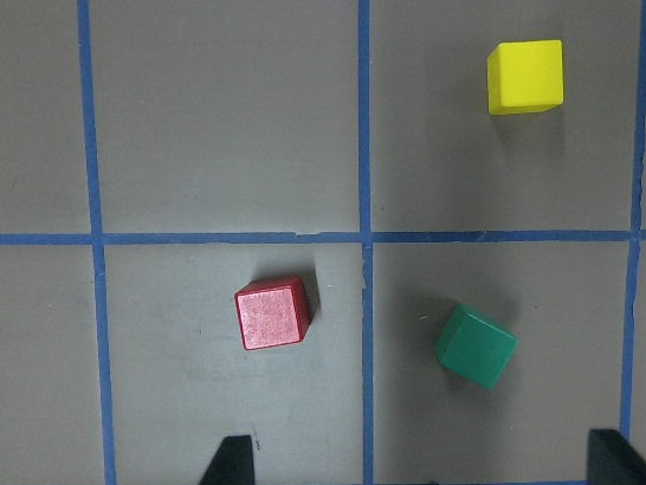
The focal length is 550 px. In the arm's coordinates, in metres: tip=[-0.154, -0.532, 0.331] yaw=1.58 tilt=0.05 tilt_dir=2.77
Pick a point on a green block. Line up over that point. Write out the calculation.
Green block: pixel (477, 347)
Spot straight below the gripper: (383, 288)
Offset right in the picture ≈ 0.076 m
Offset up in the picture ≈ -0.044 m
Picture right, in the arm's axes = (cos(yaw), sin(yaw)) = (cos(1.58), sin(1.58)) = (-0.009, 1.000)
Picture up, in the arm's axes = (-sin(yaw), cos(yaw)) = (-1.000, -0.009)
Move = offset right × picture right + offset up × picture up = 0.076 × (-0.009, 1.000) + (-0.044) × (-1.000, -0.009) = (0.043, 0.076) m
Target = tip + move = (-0.154, -0.532) + (0.043, 0.076) = (-0.111, -0.456) m
Length of the move = √(0.043² + 0.076²) = 0.087 m
Already lined up (within 0.02 m)? 0.087 ≥ 0.02, so no
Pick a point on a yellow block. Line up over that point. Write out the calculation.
Yellow block: pixel (527, 68)
Spot straight below the gripper: (383, 288)
Offset right in the picture ≈ 0.115 m
Offset up in the picture ≈ 0.178 m
Picture right, in the arm's axes = (cos(yaw), sin(yaw)) = (cos(1.58), sin(1.58)) = (-0.009, 1.000)
Picture up, in the arm's axes = (-sin(yaw), cos(yaw)) = (-1.000, -0.009)
Move = offset right × picture right + offset up × picture up = 0.115 × (-0.009, 1.000) + 0.178 × (-1.000, -0.009) = (-0.179, 0.113) m
Target = tip + move = (-0.154, -0.532) + (-0.179, 0.113) = (-0.333, -0.419) m
Length of the move = √((-0.179)² + 0.113²) = 0.212 m
Already lined up (within 0.02 m)? 0.212 ≥ 0.02, so no
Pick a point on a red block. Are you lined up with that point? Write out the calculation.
Red block: pixel (271, 305)
Spot straight below the gripper: (383, 288)
Offset right in the picture ≈ -0.092 m
Offset up in the picture ≈ -0.006 m
Picture right, in the arm's axes = (cos(yaw), sin(yaw)) = (cos(1.58), sin(1.58)) = (-0.009, 1.000)
Picture up, in the arm's axes = (-sin(yaw), cos(yaw)) = (-1.000, -0.009)
Move = offset right × picture right + offset up × picture up = -0.092 × (-0.009, 1.000) + (-0.006) × (-1.000, -0.009) = (0.007, -0.092) m
Target = tip + move = (-0.154, -0.532) + (0.007, -0.092) = (-0.147, -0.624) m
Length of the move = √(0.007² + (-0.092)²) = 0.092 m
Lined up (within 0.02 m)? 0.092 ≥ 0.02, so no
